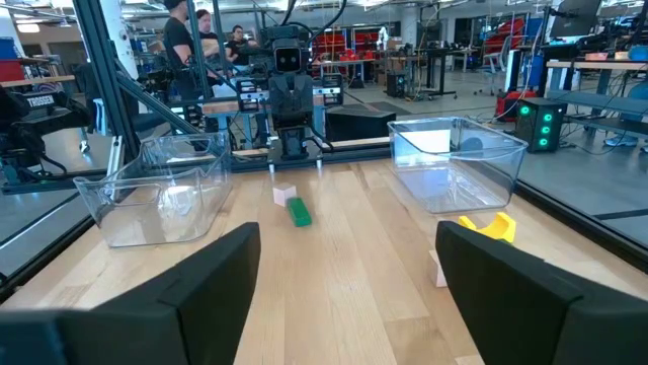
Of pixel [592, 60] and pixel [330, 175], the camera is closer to pixel [330, 175].
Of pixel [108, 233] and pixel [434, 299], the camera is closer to pixel [434, 299].
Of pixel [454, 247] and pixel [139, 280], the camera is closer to pixel [454, 247].
